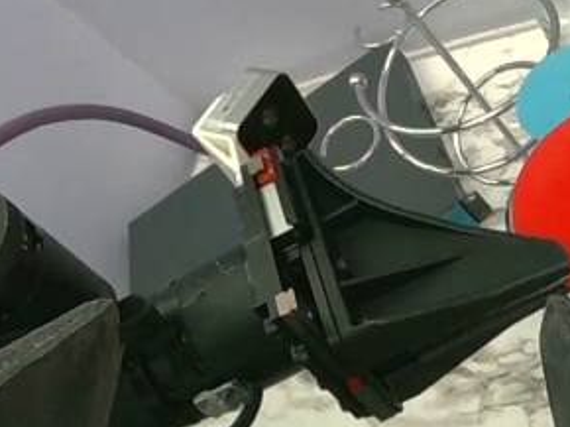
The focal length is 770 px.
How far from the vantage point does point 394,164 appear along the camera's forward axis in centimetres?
81.1

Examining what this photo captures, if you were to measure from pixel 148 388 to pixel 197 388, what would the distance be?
1.8 cm

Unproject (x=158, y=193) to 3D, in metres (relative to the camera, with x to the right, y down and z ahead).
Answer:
(-0.183, -0.029, 1.155)

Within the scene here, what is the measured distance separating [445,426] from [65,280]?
0.482 meters

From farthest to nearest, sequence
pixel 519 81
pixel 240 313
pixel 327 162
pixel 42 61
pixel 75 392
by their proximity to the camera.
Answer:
pixel 42 61, pixel 327 162, pixel 519 81, pixel 240 313, pixel 75 392

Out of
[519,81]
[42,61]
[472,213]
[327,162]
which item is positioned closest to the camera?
[472,213]

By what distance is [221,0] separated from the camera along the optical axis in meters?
0.982

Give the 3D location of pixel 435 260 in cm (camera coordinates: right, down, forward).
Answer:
(5.5, 1.7, 27.5)

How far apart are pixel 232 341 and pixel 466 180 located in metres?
0.552

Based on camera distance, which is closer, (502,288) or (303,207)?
(502,288)

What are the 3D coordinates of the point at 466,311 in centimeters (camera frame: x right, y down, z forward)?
(6.3, 3.4, 26.0)

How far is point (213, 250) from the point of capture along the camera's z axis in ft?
3.070

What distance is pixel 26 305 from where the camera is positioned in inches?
10.17

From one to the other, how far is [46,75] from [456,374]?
66.9 cm

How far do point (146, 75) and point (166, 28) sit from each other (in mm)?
121

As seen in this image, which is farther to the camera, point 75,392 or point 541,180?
point 541,180

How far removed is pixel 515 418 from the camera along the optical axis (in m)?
0.630

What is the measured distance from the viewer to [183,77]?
1151mm

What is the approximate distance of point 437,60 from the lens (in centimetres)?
91.7

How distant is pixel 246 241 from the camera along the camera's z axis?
29.0 centimetres

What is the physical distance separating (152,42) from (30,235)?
874 millimetres

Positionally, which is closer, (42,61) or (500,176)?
(500,176)

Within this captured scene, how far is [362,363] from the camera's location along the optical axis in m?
0.266
